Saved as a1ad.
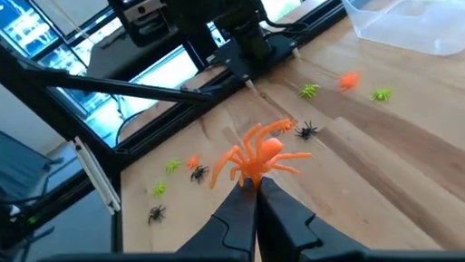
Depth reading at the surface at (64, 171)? Looks like 2.724 m.
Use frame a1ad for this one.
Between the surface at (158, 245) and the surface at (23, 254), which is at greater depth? The surface at (23, 254) is the more distant one.
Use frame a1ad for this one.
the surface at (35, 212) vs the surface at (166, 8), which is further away The surface at (35, 212) sits farther back.
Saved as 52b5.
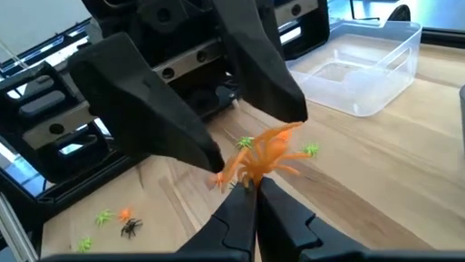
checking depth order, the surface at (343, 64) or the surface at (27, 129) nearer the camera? The surface at (27, 129) is nearer.
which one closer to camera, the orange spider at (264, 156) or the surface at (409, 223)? I'd say the orange spider at (264, 156).
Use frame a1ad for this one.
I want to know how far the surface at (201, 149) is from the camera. The depth is 0.502 m.
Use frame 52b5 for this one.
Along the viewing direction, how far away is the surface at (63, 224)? Around 0.493 m.
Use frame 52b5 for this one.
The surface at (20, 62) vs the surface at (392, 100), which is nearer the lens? The nearer one is the surface at (392, 100).
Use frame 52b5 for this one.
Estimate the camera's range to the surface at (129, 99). It's roughly 0.118 m from the lens.
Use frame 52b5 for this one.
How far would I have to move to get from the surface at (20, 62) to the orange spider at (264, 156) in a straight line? About 3.147 m apart.
